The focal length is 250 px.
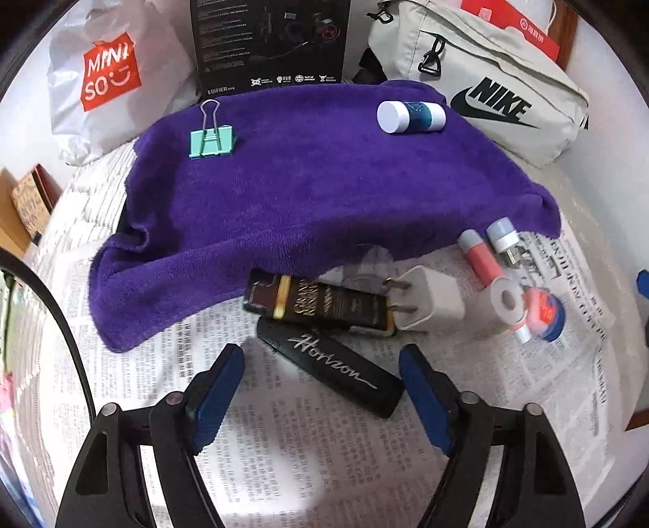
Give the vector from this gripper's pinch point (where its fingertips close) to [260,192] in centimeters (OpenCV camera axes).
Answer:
(-4.3, -9.9, 3.6)

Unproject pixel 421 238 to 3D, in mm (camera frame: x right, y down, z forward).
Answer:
(59, -26, 136)

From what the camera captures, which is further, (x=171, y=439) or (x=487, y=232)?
(x=487, y=232)

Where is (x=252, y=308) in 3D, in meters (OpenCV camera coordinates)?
(-0.031, 0.012, 0.111)

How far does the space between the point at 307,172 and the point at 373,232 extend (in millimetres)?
91

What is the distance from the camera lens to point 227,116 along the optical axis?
7.97 inches

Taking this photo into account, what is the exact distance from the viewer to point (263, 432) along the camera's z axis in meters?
0.101

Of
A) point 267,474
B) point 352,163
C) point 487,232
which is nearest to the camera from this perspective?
point 267,474

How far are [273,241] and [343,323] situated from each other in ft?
0.164

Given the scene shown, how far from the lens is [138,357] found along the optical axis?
0.113 m

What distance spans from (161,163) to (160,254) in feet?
0.319

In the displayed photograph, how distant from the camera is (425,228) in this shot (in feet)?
0.428

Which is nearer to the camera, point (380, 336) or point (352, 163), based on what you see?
point (380, 336)

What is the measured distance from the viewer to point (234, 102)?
0.644 ft

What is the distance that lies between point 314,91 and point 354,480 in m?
0.323

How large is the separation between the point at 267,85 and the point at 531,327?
41.5 cm

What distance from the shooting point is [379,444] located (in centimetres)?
9.9

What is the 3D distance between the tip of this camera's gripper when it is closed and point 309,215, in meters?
0.083

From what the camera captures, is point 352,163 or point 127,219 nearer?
point 127,219

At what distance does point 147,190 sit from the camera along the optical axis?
140 millimetres

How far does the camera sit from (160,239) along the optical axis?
0.443ft

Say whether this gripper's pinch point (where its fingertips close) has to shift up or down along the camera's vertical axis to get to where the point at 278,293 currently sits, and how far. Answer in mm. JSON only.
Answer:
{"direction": "up", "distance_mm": 29}

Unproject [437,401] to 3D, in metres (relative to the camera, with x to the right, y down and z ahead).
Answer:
(0.039, 0.040, 0.070)

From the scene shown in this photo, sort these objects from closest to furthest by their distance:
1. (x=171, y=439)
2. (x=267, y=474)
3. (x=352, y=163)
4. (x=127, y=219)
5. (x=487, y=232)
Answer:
(x=171, y=439)
(x=267, y=474)
(x=127, y=219)
(x=487, y=232)
(x=352, y=163)

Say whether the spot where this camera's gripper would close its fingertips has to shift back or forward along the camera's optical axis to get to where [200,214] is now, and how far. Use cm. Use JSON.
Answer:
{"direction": "forward", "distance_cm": 2.5}

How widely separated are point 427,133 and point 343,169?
13.7 centimetres

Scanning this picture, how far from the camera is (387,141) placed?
209 millimetres
